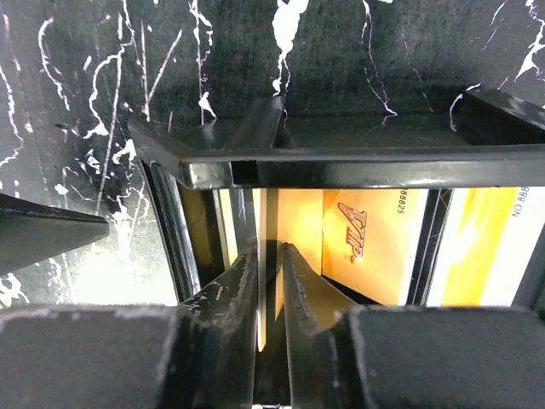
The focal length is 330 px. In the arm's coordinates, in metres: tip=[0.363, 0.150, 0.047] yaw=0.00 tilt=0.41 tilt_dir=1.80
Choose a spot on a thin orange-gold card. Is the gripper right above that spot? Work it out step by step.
Thin orange-gold card: at (371, 226)
Spot straight below the gripper: (279, 210)
Offset right in the image ≈ 0.044 m
Offset up in the image ≈ 0.010 m (measured in the arm's xy plane; from this camera angle, the point appears below the landing spot)
Image right, in the arm's axes = (cos(yaw), sin(yaw)) = (cos(0.00), sin(0.00)) = (1.000, 0.000)
Image up, in the arm's axes = (-sin(yaw), cos(yaw)) = (0.000, 1.000)
Move = offset right × image right + offset up × image up = 0.044 × (1.000, 0.000) + 0.010 × (0.000, 1.000) = (0.044, 0.010) m
Goal = tip + move = (0.363, 0.150) + (0.044, 0.010) = (0.407, 0.160) m
Length of the move = √(0.044² + 0.010²) = 0.045 m
Lined up (within 0.02 m)? 0.045 ≥ 0.02, so no
